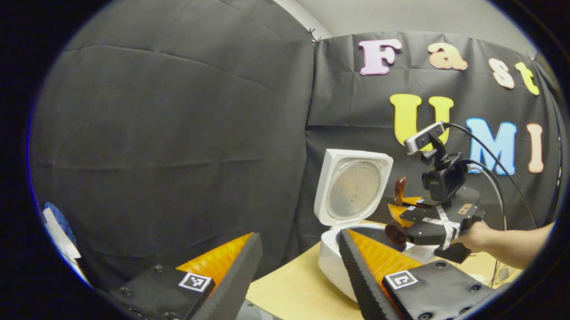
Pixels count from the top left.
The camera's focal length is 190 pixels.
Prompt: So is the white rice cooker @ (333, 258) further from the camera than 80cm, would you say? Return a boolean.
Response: False

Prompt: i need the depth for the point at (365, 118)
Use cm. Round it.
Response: Estimated at 99cm.

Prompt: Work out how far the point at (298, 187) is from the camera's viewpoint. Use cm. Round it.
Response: Around 119cm.

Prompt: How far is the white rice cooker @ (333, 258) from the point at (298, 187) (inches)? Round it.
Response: My estimate is 30in.

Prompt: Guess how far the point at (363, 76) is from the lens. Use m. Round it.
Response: Depth: 1.00m.

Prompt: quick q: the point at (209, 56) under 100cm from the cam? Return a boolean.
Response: True

